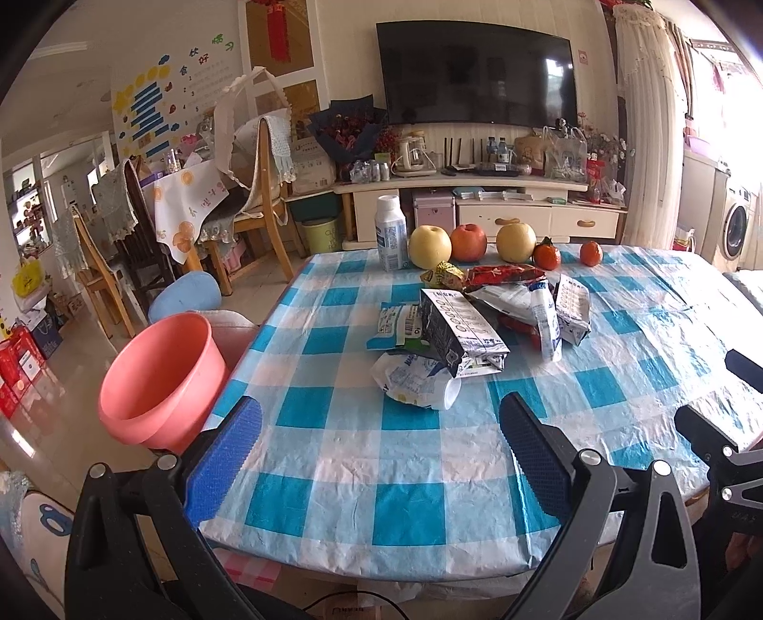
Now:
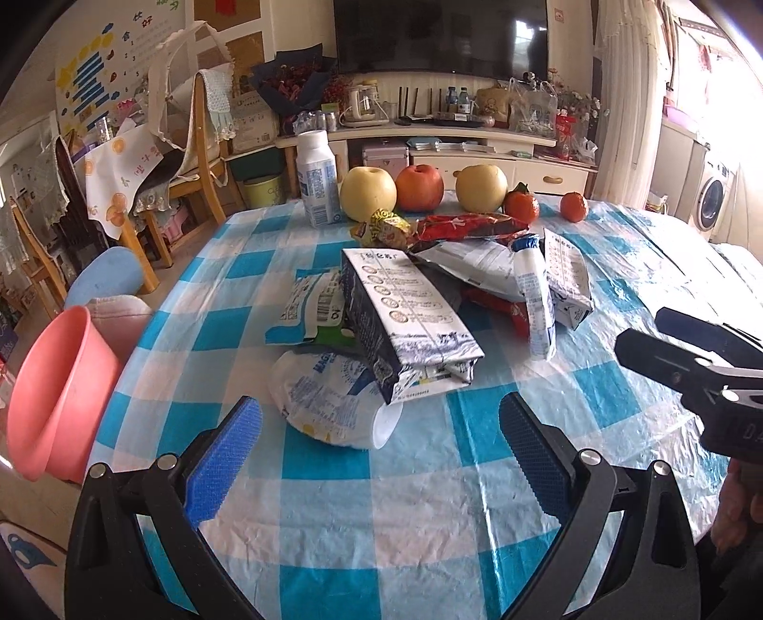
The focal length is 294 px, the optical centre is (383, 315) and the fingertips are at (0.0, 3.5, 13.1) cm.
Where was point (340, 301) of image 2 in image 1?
[419, 322]
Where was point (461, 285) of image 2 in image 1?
[498, 314]
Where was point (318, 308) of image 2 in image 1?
[405, 326]
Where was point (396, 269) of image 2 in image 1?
[456, 303]
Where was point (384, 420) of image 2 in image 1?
[451, 391]
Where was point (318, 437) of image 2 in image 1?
[408, 402]
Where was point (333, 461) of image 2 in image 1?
[415, 418]
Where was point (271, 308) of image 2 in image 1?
[364, 327]
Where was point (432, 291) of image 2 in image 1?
[479, 316]
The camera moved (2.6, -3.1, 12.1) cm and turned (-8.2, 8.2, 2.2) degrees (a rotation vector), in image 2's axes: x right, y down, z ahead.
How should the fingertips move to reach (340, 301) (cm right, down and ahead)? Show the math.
Match in image 1: (419, 322)
Lens distortion: small
Corrected for the turn = (419, 322) rotated by (8.2, -8.2, -2.2) degrees = (376, 279)
Disparity in x = 376 − 340 = 36 px
Pixels from centre = 376 − 383 = -7 px
Depth = (focal length × move right − pixels from centre × move ahead) / disparity = (294 × 2.6 − (-7) × 12.1) / 36 = (764.4 − (-84.7)) / 36 = 849.1 / 36 = 23.6 cm
Right of the camera = (x − centre x) × depth / focal length = (340 − 383) × 23.6 / 294 = -3.5 cm
Down from the camera = (y − centre y) × depth / focal length = (301 − 315) × 23.6 / 294 = -1.1 cm
From the fingertips = (right, down, depth) − fingertips = (-3.5, -1.1, 23.6) − (0.0, 3.5, 13.1) = (-3.5, -4.6, 10.5) cm
Would the fingertips close on that exact spot? no
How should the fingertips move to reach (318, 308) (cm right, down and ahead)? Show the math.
Match in image 1: (405, 326)
Lens distortion: small
Corrected for the turn = (405, 326) rotated by (8.2, -8.2, -2.2) degrees = (362, 284)
Disparity in x = 362 − 318 = 44 px
Pixels from centre = 362 − 383 = -21 px
Depth = (focal length × move right − pixels from centre × move ahead) / disparity = (294 × 2.6 − (-21) × 12.1) / 44 = (764.4 − (-254.1)) / 44 = 1018.5 / 44 = 23.1 cm
Right of the camera = (x − centre x) × depth / focal length = (318 − 383) × 23.1 / 294 = -5.1 cm
Down from the camera = (y − centre y) × depth / focal length = (308 − 315) × 23.1 / 294 = -0.6 cm
From the fingertips = (right, down, depth) − fingertips = (-5.1, -0.6, 23.1) − (0.0, 3.5, 13.1) = (-5.1, -4.1, 10.0) cm
Would the fingertips close on that exact spot? no
